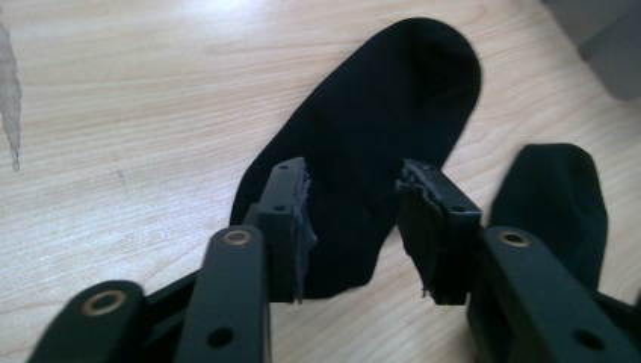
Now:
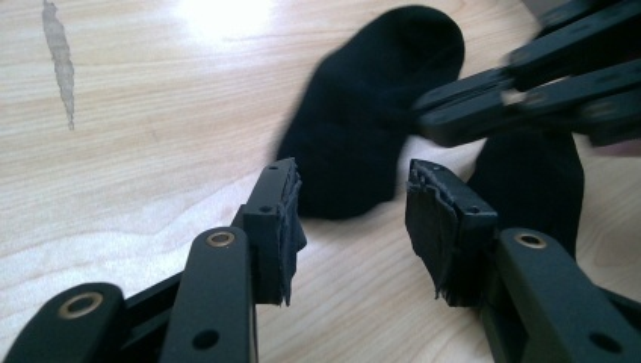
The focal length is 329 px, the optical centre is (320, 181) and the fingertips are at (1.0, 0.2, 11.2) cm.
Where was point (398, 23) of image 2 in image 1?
[409, 38]
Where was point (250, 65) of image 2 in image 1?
[239, 86]
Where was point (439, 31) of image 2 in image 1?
[454, 58]
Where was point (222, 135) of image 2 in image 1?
[204, 175]
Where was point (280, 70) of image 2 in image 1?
[275, 92]
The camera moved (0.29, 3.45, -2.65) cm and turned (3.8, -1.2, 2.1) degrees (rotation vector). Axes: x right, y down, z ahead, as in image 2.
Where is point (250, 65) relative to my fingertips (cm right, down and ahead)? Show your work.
Same point in image 1: (239, 86)
Lens distortion: small
With the camera's turn undone = (239, 86) rotated by (-3.8, 1.2, -2.1) degrees = (245, 112)
Parallax in y = 112 − 65 = 47 px
Pixels from centre = 112 − 181 = -69 px
Depth = (focal length × move down − pixels from centre × move ahead) / parallax = (329 × 3.45 − (-69) × (-2.65)) / 47 = (1135.05 − 182.85) / 47 = 952.2 / 47 = 20.3 cm
Right of the camera = (x − centre x) × depth / focal length = (250 − 320) × 20.3 / 329 = -4.3 cm
Down from the camera = (y − centre y) × depth / focal length = (65 − 181) × 20.3 / 329 = -7.2 cm
Offset = (right, down, depth) − fingertips = (-4.3, -7.2, 20.3) − (1.0, 0.2, 11.2) = (-5.3, -7.4, 9.1) cm
Between the fingers? no
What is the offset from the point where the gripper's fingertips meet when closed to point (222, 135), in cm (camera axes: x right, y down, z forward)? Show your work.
Same point in image 1: (204, 175)
Lens distortion: small
With the camera's turn undone = (204, 175) rotated by (-3.8, 1.2, -2.1) degrees = (212, 201)
Parallax in y = 201 − 135 = 66 px
Pixels from centre = 201 − 181 = 20 px
Depth = (focal length × move down − pixels from centre × move ahead) / parallax = (329 × 3.45 − 20 × (-2.65)) / 66 = (1135.05 − (-53)) / 66 = 1188.05 / 66 = 18.0 cm
Right of the camera = (x − centre x) × depth / focal length = (222 − 320) × 18.0 / 329 = -5.4 cm
Down from the camera = (y − centre y) × depth / focal length = (135 − 181) × 18.0 / 329 = -2.5 cm
Offset = (right, down, depth) − fingertips = (-5.4, -2.5, 18.0) − (1.0, 0.2, 11.2) = (-6.4, -2.7, 6.8) cm
Between the fingers? no
